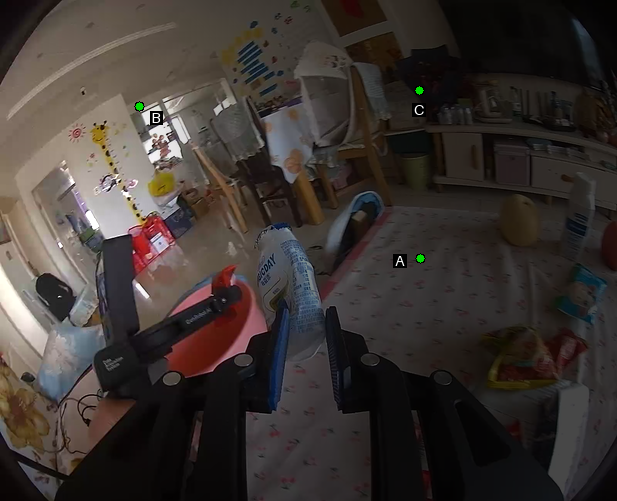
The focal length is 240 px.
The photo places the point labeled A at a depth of 35.2 centimetres.
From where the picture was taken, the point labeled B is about 251.8 centimetres away.
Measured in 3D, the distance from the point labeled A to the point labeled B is 439.0 centimetres.
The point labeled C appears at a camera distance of 101.9 centimetres.
